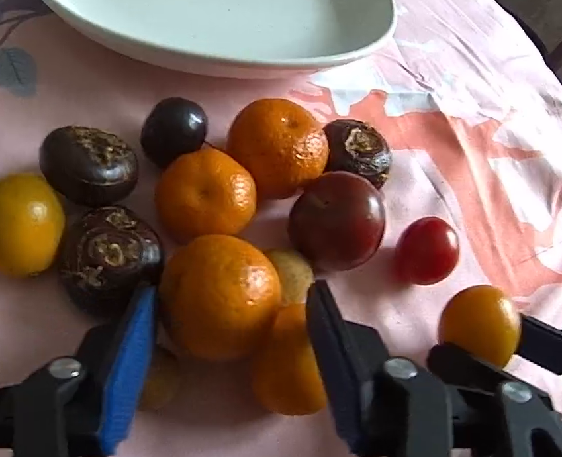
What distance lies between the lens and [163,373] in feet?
0.398

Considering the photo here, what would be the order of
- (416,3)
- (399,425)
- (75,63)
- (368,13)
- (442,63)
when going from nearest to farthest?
(399,425) < (75,63) < (368,13) < (442,63) < (416,3)

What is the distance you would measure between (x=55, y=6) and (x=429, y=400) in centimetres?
21.3

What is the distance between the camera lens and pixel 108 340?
8.8cm

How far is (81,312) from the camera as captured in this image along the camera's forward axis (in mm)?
134

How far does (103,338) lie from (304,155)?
0.351 feet

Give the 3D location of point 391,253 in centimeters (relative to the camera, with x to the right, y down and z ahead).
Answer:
(5.3, 1.2, 19.0)

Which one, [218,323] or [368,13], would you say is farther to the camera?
[368,13]

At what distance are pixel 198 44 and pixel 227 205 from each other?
0.376ft

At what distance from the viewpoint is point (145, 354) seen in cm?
10.4

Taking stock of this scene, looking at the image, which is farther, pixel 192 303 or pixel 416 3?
pixel 416 3

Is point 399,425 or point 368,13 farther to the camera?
point 368,13

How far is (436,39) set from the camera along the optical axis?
11.82 inches

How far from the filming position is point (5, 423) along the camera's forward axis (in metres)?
0.062

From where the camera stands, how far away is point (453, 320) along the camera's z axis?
147 millimetres

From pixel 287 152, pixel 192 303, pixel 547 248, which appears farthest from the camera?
pixel 547 248

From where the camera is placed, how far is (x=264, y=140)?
0.520ft

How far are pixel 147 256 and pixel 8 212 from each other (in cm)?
5.0

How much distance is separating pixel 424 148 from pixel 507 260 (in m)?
0.084

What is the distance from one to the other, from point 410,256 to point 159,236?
0.107 meters

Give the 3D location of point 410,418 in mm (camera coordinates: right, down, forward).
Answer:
(25, 36, 68)

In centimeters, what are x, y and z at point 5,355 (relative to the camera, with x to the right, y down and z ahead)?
(-9.6, 4.9, 11.7)

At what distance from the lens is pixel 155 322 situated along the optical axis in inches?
4.73
